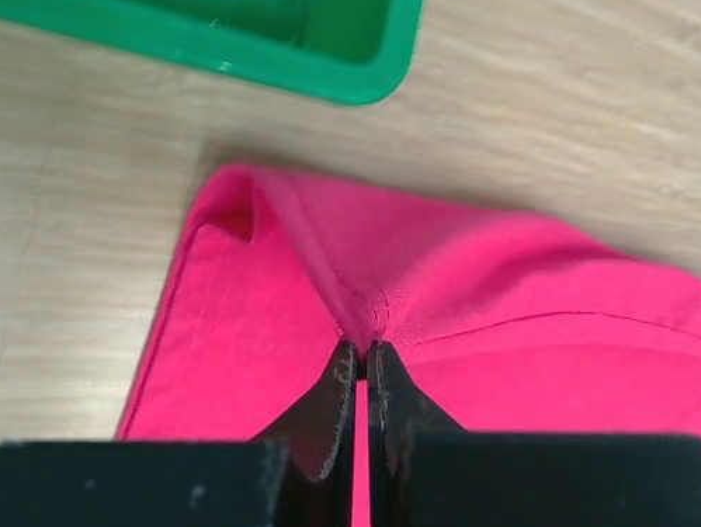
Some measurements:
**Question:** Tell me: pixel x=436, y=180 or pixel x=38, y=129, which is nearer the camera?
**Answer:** Pixel x=38, y=129

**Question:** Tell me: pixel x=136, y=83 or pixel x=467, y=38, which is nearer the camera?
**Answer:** Pixel x=136, y=83

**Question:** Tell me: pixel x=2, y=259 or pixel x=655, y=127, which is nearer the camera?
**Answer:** Pixel x=2, y=259

